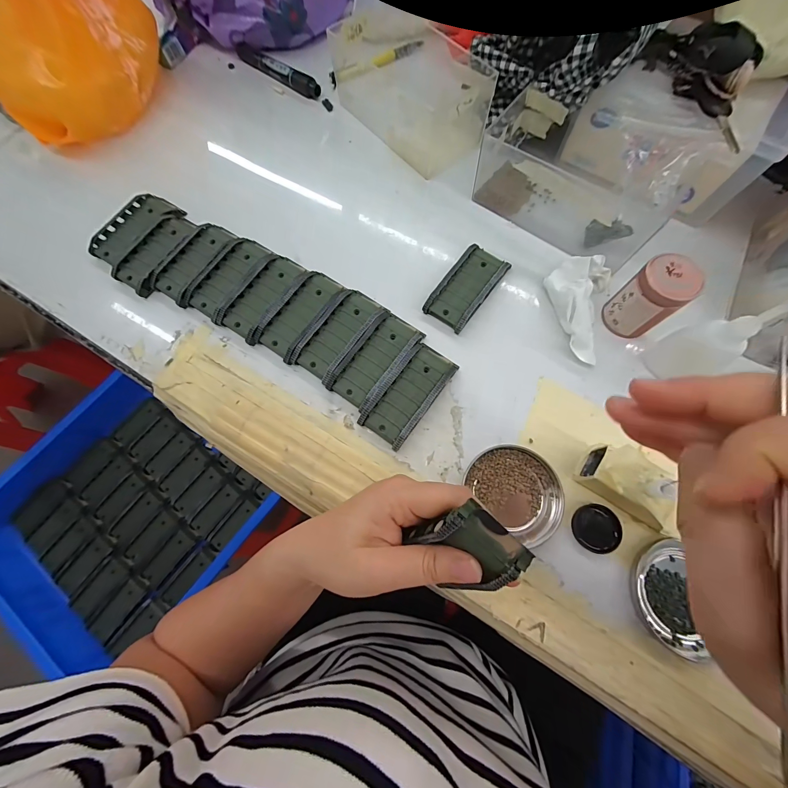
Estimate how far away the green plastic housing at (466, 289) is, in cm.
32.7
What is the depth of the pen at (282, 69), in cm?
43.5
